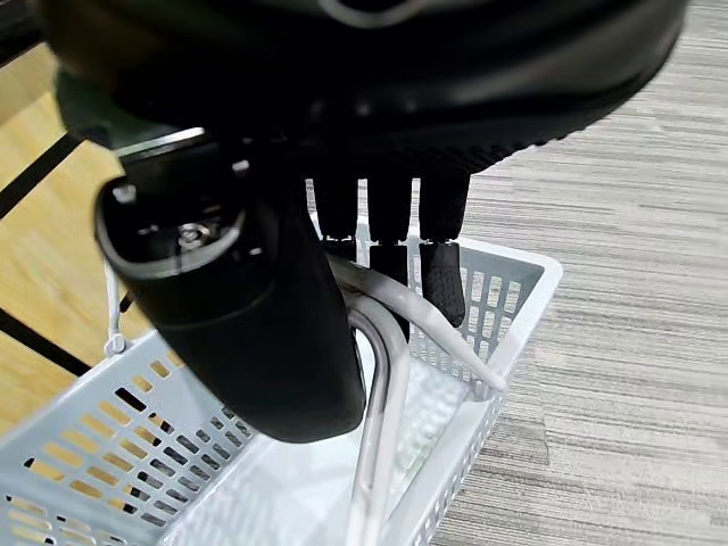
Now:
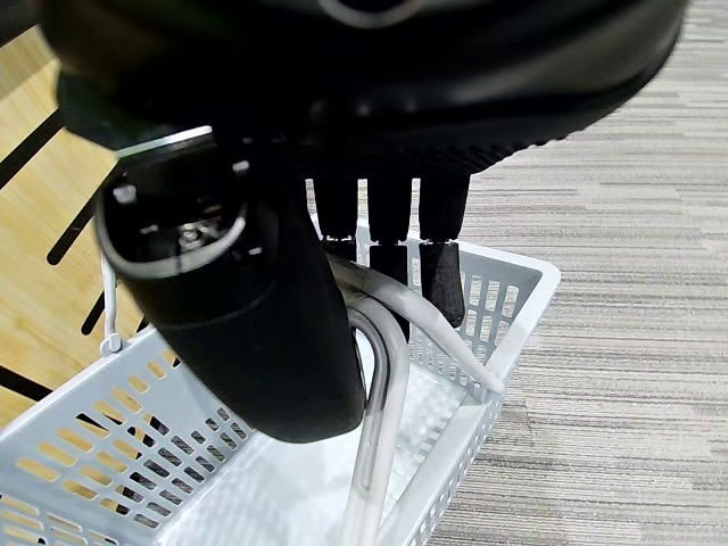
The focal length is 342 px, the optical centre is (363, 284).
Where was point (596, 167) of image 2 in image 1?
[635, 184]
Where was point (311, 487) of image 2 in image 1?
[329, 483]
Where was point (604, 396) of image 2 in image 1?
[626, 420]
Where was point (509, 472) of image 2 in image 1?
[521, 488]
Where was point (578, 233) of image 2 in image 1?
[611, 250]
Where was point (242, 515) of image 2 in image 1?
[259, 503]
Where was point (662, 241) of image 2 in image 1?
[698, 266]
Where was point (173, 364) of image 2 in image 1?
hidden
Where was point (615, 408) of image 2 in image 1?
[637, 434]
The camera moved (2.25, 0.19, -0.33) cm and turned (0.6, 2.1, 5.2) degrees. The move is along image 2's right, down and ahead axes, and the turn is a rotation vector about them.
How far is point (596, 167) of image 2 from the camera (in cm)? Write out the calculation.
In image 1: (635, 184)
Lens distortion: small
With the camera's turn undone = (635, 184) rotated by (-0.6, -2.1, -5.2) degrees = (605, 168)
Parallax in x = 605 - 596 = 9 px, too small to triangulate
Depth by eye ≈ 96.5 cm
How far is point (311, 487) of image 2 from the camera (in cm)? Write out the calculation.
In image 1: (329, 483)
Lens distortion: small
With the camera's turn undone = (329, 483) rotated by (-0.6, -2.1, -5.2) degrees = (335, 491)
Parallax in x = 335 - 311 = 24 px
Pixels from centre = 335 - 363 = -28 px
Depth = (focal length × move right - pixels from centre × move ahead) / parallax = (342 × 2.25 - (-28) × (-0.33)) / 24 = (769.5 - 9.24) / 24 = 760.26 / 24 = 31.7 cm
